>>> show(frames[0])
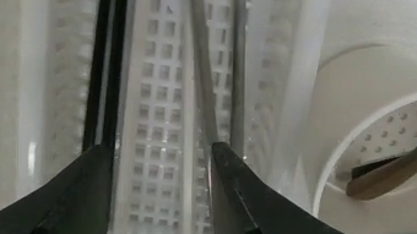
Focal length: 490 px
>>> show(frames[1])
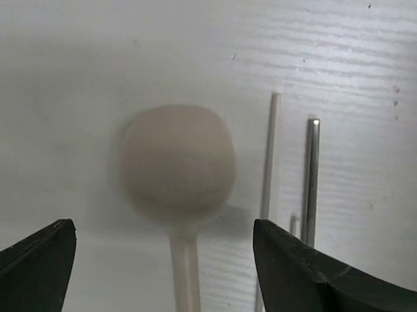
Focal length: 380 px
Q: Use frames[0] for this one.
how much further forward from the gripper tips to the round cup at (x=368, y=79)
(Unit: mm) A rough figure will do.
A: 24 millimeters
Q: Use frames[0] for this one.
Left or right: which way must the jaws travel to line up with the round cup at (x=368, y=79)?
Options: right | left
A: right
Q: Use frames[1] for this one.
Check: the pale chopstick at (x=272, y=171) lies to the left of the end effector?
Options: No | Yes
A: No
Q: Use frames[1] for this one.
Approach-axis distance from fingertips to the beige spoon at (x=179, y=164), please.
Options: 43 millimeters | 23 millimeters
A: 23 millimeters
